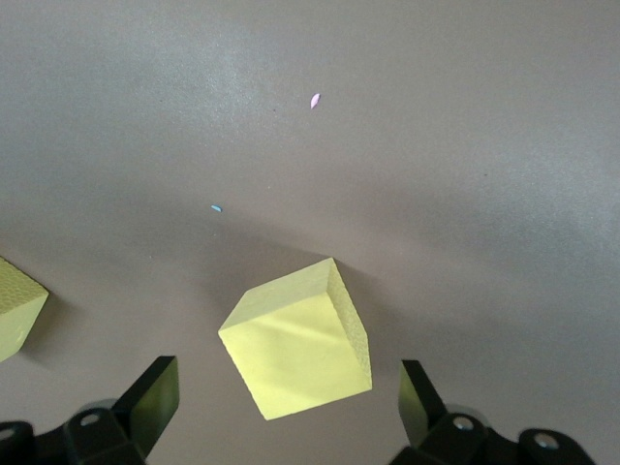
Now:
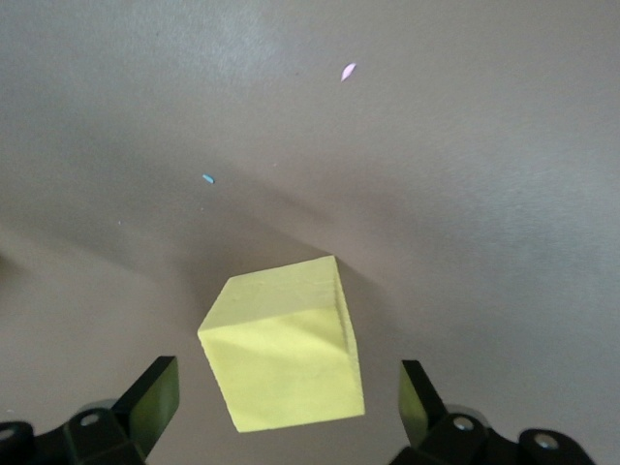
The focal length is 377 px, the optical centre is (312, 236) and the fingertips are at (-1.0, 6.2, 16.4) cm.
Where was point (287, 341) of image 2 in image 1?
[293, 330]
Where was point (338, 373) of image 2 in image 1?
[342, 353]
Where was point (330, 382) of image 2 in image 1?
[337, 362]
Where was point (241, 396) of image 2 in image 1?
[263, 385]
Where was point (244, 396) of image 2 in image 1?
[265, 385]
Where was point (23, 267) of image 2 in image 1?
[79, 307]
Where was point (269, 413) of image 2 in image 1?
[289, 398]
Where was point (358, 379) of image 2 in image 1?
[364, 359]
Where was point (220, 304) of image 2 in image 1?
[237, 310]
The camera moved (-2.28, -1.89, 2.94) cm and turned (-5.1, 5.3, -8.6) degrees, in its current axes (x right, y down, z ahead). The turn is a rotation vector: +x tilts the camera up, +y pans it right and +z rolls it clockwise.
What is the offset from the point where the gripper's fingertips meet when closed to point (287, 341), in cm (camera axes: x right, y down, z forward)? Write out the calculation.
Match in image 1: (293, 330)
Lens distortion: small
With the camera's turn undone = (293, 330) rotated by (5.1, -5.3, 8.6) degrees = (247, 289)
Shift in y = 289 − 341 = -52 px
Pixels from centre = 289 − 236 = 53 px
Depth = (focal length × move down − pixels from centre × move ahead) ÷ shift = (377 × (-1.89) − 53 × 2.94) ÷ (-52) = (-712.53 − 155.82) ÷ (-52) = -868.35 ÷ (-52) = 16.7 cm
Right of the camera = (x − centre x) × depth ÷ focal length = (287 − 312) × 16.7 ÷ 377 = -1.1 cm
Down from the camera = (y − centre y) × depth ÷ focal length = (341 − 236) × 16.7 ÷ 377 = 4.7 cm
Offset = (right, down, depth) − fingertips = (-1.1, 4.7, 16.7) − (-1.0, 6.2, 16.4) = (-0.1, -1.5, 0.3) cm
Would the fingertips close on that exact spot? maybe
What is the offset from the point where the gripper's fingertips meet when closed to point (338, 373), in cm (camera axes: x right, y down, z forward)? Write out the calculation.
Match in image 1: (342, 353)
Lens distortion: small
With the camera's turn undone = (342, 353) rotated by (5.1, -5.3, 8.6) degrees = (292, 318)
Shift in y = 318 − 373 = -55 px
Pixels from centre = 318 − 236 = 82 px
Depth = (focal length × move down − pixels from centre × move ahead) ÷ shift = (377 × (-1.89) − 82 × 2.94) ÷ (-55) = (-712.53 − 241.08) ÷ (-55) = -953.61 ÷ (-55) = 17.3 cm
Right of the camera = (x − centre x) × depth ÷ focal length = (338 − 312) × 17.3 ÷ 377 = 1.2 cm
Down from the camera = (y − centre y) × depth ÷ focal length = (373 − 236) × 17.3 ÷ 377 = 6.3 cm
Offset = (right, down, depth) − fingertips = (1.2, 6.3, 17.3) − (-1.0, 6.2, 16.4) = (2.2, 0.1, 0.9) cm
Would the fingertips close on that exact spot? maybe
